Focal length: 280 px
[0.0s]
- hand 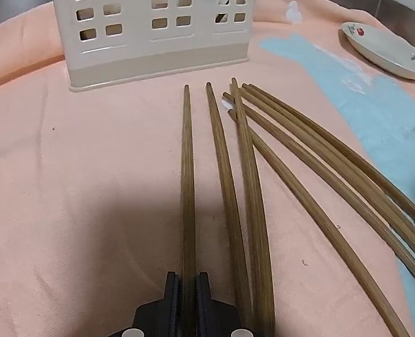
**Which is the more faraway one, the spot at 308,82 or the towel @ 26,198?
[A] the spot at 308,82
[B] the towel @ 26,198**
A

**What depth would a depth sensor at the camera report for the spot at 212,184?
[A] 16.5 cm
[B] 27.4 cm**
A

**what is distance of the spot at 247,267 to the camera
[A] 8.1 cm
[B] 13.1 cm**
B

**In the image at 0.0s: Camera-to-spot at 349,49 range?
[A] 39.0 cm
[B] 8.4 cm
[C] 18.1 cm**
A

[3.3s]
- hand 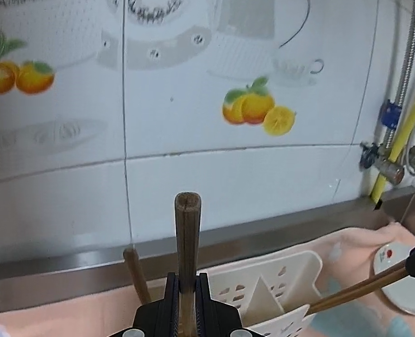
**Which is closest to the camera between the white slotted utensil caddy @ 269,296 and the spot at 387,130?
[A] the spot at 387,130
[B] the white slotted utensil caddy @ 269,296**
B

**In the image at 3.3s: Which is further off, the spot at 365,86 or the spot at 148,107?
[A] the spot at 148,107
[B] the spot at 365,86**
B

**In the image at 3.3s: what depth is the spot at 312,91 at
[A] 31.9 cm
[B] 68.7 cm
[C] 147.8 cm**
A

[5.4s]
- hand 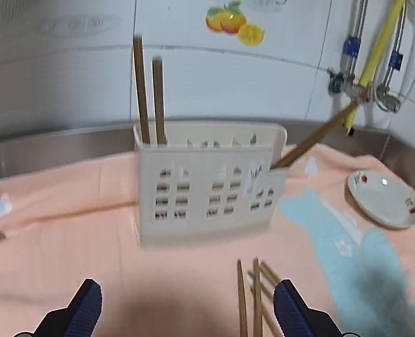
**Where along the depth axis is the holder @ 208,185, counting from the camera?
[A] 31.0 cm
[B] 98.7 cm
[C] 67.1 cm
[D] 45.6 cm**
A

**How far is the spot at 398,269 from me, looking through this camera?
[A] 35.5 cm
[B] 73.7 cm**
A

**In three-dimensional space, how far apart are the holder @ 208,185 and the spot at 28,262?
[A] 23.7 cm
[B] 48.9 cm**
A

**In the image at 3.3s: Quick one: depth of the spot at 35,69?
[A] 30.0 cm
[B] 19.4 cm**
B

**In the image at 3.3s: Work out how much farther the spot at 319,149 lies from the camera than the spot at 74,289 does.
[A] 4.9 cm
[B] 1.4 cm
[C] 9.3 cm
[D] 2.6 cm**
C

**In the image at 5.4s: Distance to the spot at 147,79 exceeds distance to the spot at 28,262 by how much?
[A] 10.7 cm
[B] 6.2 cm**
A

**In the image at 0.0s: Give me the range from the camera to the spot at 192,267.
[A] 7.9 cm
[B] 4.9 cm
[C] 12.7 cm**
C

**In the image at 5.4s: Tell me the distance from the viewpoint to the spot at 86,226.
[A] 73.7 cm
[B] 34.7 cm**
B

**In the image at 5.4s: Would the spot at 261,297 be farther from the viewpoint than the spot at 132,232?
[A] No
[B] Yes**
A

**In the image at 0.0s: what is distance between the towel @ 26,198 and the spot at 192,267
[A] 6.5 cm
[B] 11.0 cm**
B

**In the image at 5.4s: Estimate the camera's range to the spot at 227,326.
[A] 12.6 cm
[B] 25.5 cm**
B

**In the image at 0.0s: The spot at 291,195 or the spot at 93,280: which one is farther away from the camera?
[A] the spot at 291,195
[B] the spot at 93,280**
A

